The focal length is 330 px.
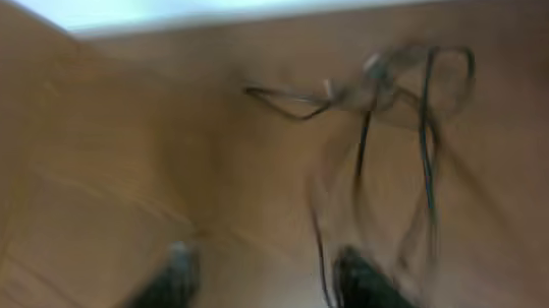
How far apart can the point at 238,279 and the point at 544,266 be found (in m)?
0.34

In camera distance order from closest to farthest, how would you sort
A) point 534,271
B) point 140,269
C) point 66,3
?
point 534,271
point 140,269
point 66,3

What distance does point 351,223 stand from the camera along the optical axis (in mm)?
398

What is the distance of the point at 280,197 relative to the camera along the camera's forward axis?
0.45m

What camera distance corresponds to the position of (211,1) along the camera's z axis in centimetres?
52.7

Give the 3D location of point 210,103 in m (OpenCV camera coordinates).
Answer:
(-0.105, -0.083, 0.539)

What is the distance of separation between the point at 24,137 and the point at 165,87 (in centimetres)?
40.4

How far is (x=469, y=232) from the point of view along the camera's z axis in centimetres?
34.4

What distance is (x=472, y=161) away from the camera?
1.172 ft

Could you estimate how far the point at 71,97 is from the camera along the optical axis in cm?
73.2

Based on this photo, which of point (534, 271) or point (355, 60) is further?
point (355, 60)

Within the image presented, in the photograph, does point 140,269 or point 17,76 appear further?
point 17,76

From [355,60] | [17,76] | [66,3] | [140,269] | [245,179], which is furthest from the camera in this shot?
[17,76]

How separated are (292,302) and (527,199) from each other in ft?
0.90

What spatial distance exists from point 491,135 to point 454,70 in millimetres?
84

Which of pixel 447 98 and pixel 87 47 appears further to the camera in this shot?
pixel 87 47

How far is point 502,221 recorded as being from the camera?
33.4 centimetres

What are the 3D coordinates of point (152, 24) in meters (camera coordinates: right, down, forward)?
(-0.242, -0.255, 0.645)

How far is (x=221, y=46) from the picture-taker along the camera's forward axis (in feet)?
1.82

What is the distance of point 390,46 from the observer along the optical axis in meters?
0.42

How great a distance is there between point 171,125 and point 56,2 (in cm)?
35.9

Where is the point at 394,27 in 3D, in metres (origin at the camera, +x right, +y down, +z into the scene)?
(0.152, -0.160, 0.428)

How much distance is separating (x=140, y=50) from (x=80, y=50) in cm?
21.5
